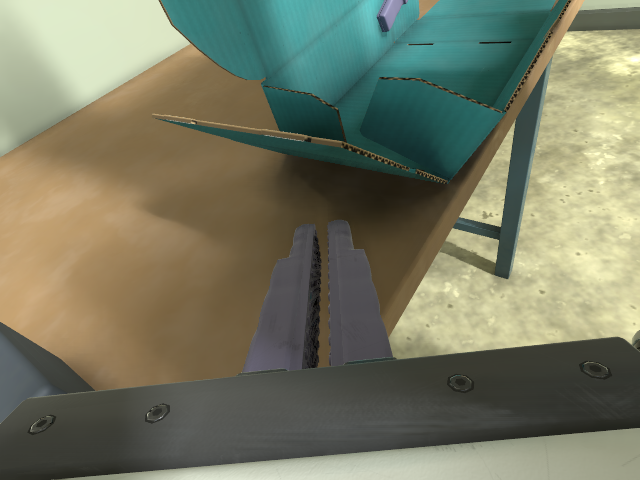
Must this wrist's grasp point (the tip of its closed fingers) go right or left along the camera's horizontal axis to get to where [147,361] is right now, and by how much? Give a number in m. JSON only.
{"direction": "left", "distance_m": 0.120}

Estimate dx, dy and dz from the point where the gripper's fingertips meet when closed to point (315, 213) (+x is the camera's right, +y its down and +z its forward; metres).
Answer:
(-0.006, -0.024, 0.104)

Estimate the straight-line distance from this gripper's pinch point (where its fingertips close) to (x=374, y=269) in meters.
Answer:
0.06

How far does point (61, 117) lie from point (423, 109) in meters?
0.71

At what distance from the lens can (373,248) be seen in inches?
10.60

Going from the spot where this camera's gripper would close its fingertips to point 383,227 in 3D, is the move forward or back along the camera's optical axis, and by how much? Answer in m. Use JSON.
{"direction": "forward", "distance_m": 0.073}

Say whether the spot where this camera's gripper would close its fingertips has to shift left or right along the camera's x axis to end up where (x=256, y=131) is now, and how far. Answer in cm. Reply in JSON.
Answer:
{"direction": "left", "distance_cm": 3.7}

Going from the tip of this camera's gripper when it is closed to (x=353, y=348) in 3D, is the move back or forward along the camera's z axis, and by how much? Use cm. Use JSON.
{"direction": "back", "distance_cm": 11.1}

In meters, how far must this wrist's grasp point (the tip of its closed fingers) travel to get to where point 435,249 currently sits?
0.11

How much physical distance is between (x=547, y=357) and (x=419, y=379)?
0.03 m

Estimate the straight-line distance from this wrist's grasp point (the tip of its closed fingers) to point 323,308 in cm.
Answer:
5.7

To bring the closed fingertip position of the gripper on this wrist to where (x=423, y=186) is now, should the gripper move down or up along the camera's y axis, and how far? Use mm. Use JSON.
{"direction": "up", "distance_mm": 45}

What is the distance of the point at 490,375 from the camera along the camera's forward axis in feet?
0.23

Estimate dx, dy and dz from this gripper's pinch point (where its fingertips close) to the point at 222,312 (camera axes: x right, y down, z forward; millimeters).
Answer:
(-72, 51, 55)

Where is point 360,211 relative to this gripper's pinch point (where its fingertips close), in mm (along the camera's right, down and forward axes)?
(31, -24, 92)

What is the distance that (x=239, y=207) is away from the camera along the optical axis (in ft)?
1.14

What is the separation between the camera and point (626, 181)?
124.0 cm

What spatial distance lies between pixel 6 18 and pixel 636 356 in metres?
0.85

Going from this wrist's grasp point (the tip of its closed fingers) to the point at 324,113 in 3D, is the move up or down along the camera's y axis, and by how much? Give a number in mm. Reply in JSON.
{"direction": "up", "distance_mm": 109}

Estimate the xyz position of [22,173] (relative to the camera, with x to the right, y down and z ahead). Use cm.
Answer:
(-43.8, -9.8, 54.0)
